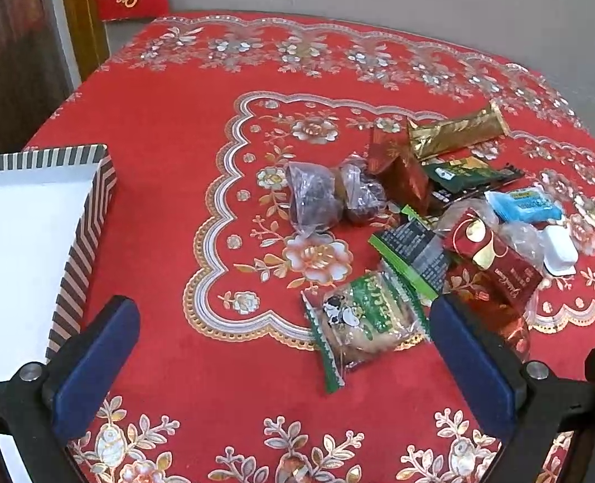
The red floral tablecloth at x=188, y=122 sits 31.7 centimetres from the camera.
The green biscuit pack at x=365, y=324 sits 19.1 centimetres from the camera.
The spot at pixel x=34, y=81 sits 45.4 centimetres from the camera.
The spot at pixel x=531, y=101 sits 46.3 centimetres from the camera.
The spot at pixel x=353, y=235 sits 25.7 centimetres from the camera.
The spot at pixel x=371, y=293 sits 20.2 centimetres from the camera.
